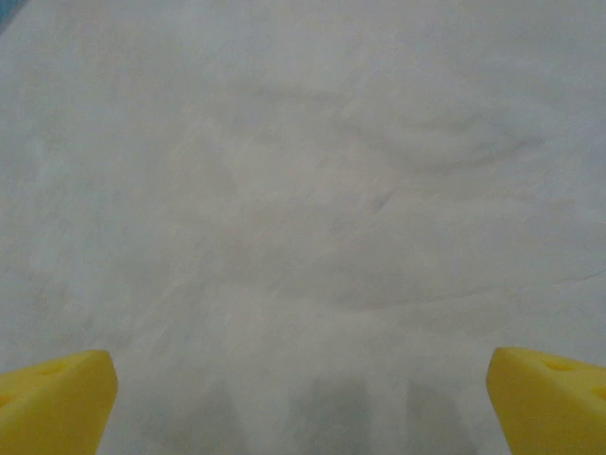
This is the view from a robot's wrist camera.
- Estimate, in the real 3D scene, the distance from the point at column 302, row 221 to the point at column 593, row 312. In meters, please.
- 0.120 meters.
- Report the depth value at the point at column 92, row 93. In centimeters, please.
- 21.3 centimeters.
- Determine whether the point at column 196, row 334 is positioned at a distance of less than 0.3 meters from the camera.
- Yep.
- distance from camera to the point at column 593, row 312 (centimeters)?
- 14.2 centimeters.
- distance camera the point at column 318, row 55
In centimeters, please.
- 21.5 centimeters.
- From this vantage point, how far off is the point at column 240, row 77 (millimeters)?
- 211 millimeters.
